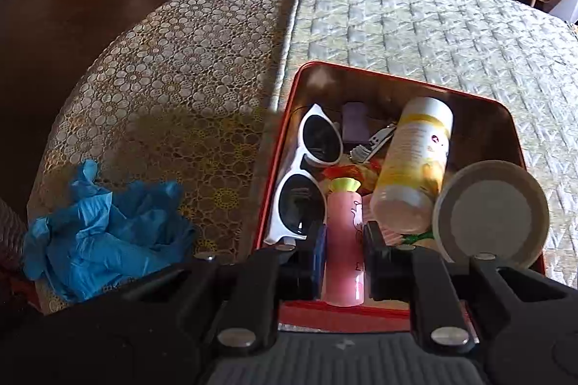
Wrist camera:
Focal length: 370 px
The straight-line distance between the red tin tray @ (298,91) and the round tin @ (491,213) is 16.1 cm.
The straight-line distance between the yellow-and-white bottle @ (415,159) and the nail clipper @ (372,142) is 5.8 cm.
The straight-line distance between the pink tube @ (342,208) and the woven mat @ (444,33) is 37.6 cm.
